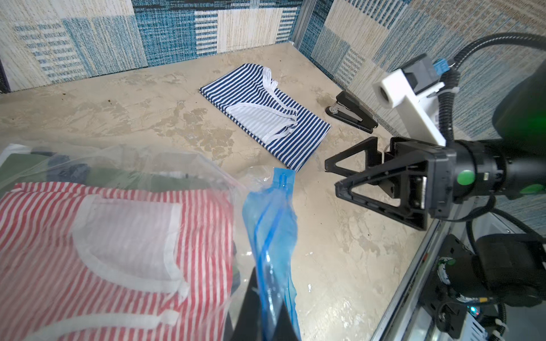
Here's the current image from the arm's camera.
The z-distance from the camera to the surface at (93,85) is 41.0 cm.
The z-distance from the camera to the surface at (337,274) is 33.2 cm.
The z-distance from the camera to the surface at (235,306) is 24.7 cm.
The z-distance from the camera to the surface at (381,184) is 21.4 cm.
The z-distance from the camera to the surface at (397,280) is 35.3 cm.
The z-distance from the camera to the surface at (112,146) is 34.8 cm.
